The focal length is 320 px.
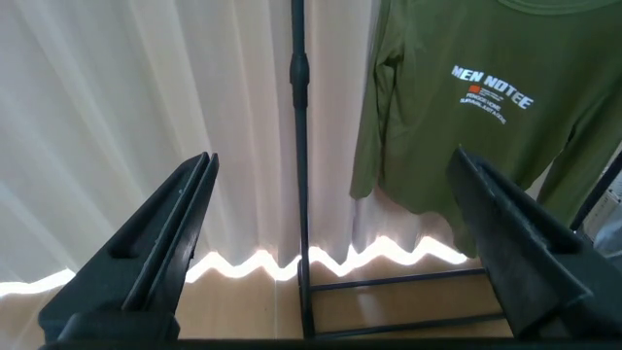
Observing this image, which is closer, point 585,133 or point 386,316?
point 585,133

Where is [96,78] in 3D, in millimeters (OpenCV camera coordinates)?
(-471, -213, 707)

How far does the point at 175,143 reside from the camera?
0.847 m

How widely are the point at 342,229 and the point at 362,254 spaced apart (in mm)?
167

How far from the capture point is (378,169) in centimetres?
83.7

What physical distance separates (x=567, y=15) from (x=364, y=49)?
0.347 meters

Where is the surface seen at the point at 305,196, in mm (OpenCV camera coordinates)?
(-4, 53, 732)

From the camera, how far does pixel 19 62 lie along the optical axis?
675 mm

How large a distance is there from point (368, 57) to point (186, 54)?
0.389m

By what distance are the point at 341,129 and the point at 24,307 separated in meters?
1.237

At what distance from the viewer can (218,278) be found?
1.161 meters

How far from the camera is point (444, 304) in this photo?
104.9 cm

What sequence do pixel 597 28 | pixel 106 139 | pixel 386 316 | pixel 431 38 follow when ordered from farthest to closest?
1. pixel 386 316
2. pixel 106 139
3. pixel 431 38
4. pixel 597 28

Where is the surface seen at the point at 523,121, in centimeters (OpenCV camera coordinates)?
(35.7, -8.7, 52.1)

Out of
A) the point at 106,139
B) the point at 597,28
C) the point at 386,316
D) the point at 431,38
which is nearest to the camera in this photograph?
the point at 597,28

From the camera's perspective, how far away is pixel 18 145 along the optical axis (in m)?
0.807

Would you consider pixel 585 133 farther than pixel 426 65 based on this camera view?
No

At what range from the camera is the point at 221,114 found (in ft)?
2.550

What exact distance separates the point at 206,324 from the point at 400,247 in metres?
0.727

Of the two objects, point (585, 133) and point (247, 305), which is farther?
point (247, 305)

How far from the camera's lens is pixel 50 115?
760mm

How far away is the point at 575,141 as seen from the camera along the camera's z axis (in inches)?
18.98

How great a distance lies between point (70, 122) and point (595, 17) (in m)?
1.028
